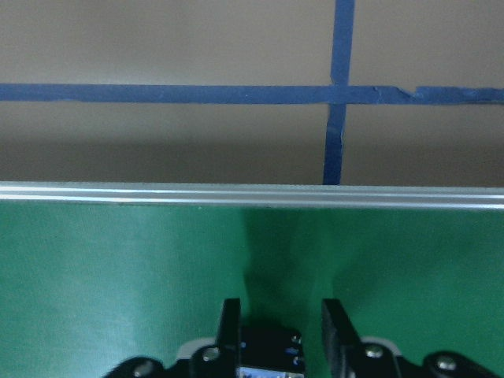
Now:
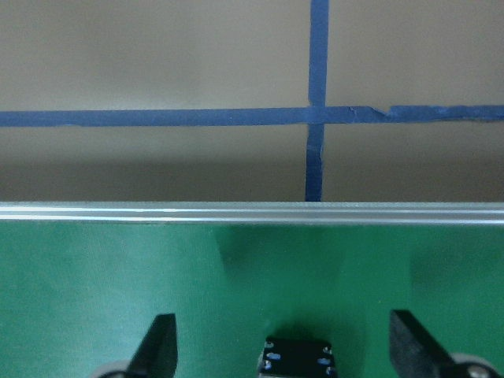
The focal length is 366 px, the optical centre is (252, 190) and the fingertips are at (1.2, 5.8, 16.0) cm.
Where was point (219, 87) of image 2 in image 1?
[235, 62]
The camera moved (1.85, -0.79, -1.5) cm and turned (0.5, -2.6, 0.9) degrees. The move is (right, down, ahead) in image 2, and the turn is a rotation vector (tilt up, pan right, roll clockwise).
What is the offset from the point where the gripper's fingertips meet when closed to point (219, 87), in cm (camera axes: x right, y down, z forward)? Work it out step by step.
In image 1: (235, 62)
Lens distortion: small
With the camera's turn undone = (235, 62) rotated by (-0.5, 2.6, -0.9) degrees = (250, 66)
Shift in x = 250 - 219 = 31 px
Pixels from centre = 250 - 252 = -2 px
Depth = (focal length * move right - pixels from centre * move ahead) / shift = (366 * 1.85 - (-2) * (-1.5)) / 31 = (677.1 - 3) / 31 = 674.1 / 31 = 21.7 cm
Right of the camera = (x - centre x) * depth / focal length = (219 - 252) * 21.7 / 366 = -2.0 cm
Down from the camera = (y - centre y) * depth / focal length = (87 - 190) * 21.7 / 366 = -6.1 cm
Offset = (right, down, depth) - fingertips = (-2.0, -6.1, 21.7) - (1.2, 5.8, 16.0) = (-3.2, -11.9, 5.7) cm
Would closing now pinch that exact spot? no
